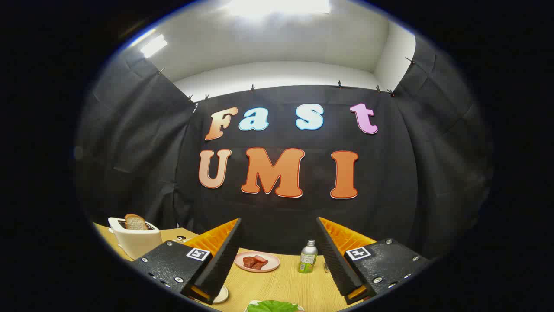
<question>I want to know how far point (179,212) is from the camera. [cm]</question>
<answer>approx. 93.7 cm</answer>
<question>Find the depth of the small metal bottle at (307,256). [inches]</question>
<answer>approx. 14.7 in</answer>
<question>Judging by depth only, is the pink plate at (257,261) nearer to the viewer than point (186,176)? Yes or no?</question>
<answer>yes</answer>
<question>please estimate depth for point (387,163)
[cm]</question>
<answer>approx. 70.6 cm</answer>
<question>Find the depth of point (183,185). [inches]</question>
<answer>approx. 40.3 in</answer>
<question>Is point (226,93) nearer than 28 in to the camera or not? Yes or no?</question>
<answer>no</answer>
